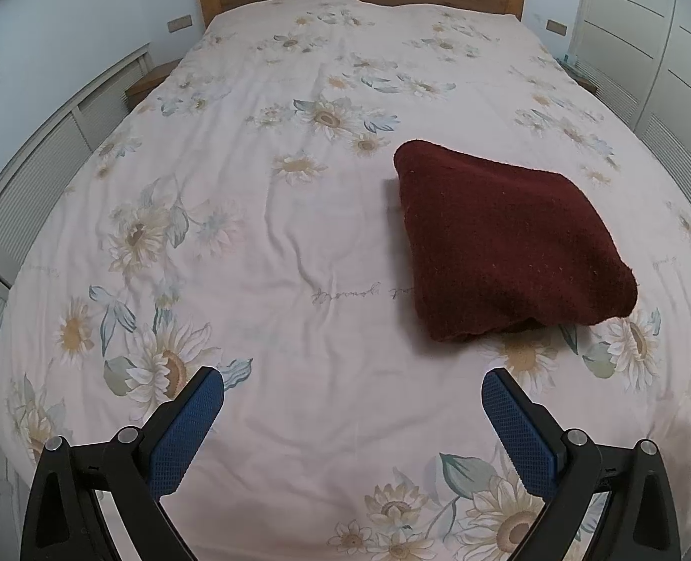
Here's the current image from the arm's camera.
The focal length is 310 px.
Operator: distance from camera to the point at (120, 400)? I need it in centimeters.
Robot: 24.5
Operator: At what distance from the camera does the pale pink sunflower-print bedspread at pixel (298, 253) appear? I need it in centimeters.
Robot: 34.1
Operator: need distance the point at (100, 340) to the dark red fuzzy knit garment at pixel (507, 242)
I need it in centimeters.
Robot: 46.1
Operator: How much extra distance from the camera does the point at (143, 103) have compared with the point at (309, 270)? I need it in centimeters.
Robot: 34.6
